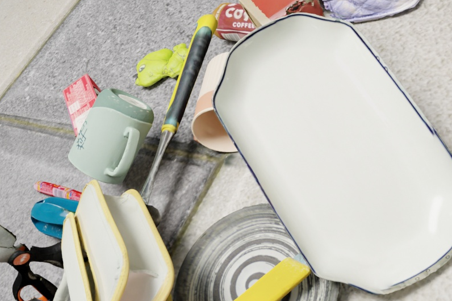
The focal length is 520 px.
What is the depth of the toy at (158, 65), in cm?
85.9
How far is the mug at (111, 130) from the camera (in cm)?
67.7
